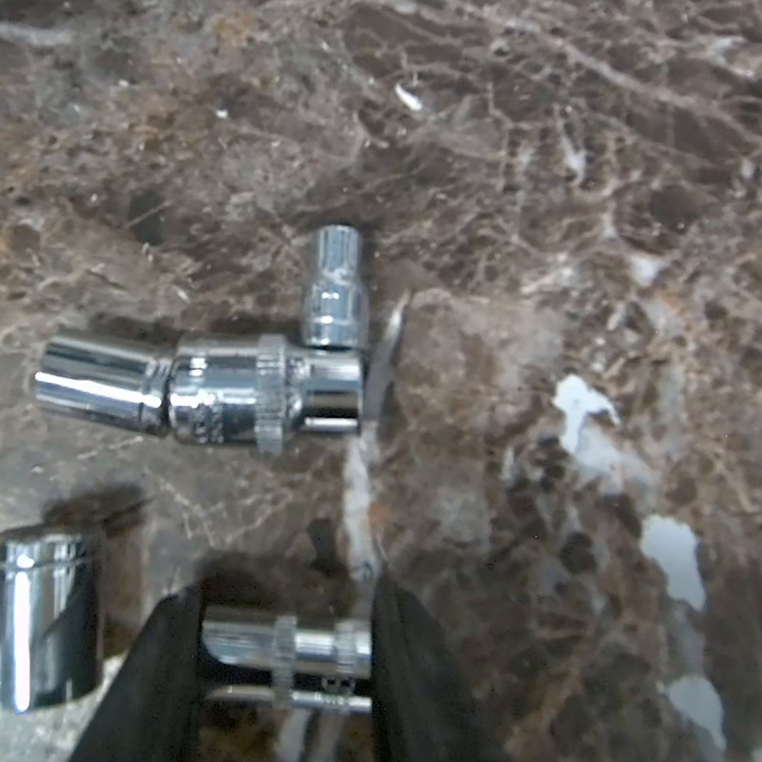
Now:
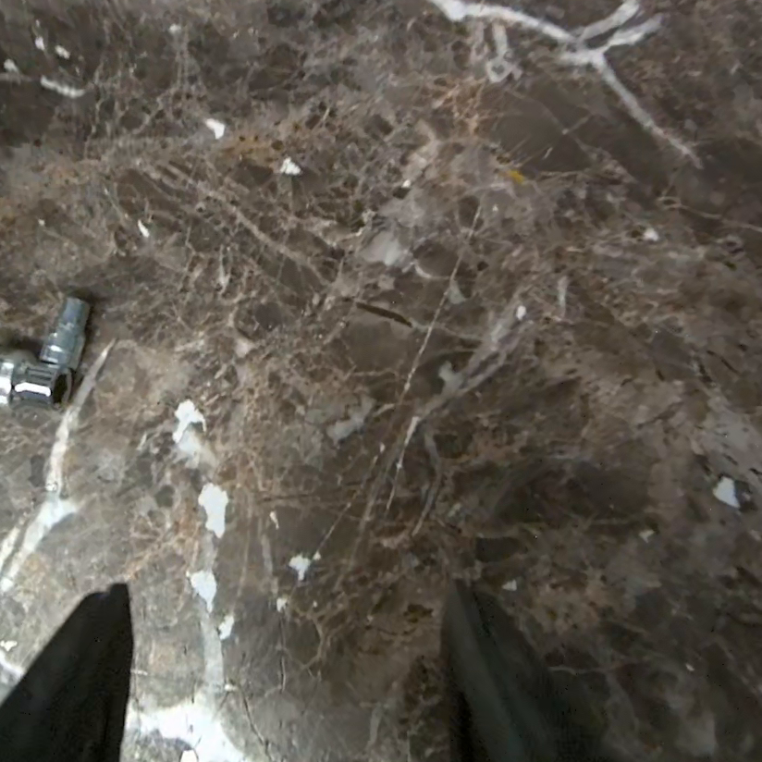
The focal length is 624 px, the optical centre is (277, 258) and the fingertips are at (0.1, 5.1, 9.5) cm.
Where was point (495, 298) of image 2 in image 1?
out of view
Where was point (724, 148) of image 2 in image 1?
out of view
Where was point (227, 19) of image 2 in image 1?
out of view
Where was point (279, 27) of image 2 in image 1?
out of view
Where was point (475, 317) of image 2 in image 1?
out of view
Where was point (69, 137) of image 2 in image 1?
out of view
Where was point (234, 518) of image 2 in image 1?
[717, 569]
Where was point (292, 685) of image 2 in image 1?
out of view
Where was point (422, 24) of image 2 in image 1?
out of view
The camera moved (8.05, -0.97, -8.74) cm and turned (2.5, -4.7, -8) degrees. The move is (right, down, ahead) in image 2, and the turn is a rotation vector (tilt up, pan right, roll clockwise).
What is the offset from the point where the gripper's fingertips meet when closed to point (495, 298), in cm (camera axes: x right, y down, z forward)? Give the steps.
In image 1: out of view, so can't triangulate
Depth ≈ 18.5 cm
Right of the camera = (x − centre x) × depth / focal length = (495 − 277) × 18.5 / 624 = 6.5 cm
Down from the camera = (y − centre y) × depth / focal length = (298 − 258) × 18.5 / 624 = 1.2 cm
From the fingertips = (right, down, depth) − fingertips = (6.5, 1.2, 18.5) − (0.1, 5.1, 9.5) = (6.4, -3.9, 9.0) cm
If I closed now, would that point be between the fingertips? no
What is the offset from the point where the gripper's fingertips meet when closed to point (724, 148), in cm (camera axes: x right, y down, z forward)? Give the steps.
In image 1: out of view, so can't triangulate
Depth ≈ 19.0 cm
Right of the camera ≈ 13.6 cm
Down from the camera ≈ -3.1 cm
From the fingertips = (right, down, depth) − fingertips = (13.6, -3.1, 19.0) − (0.1, 5.1, 9.5) = (13.5, -8.2, 9.5) cm
If I closed now, would that point be between the fingertips? no
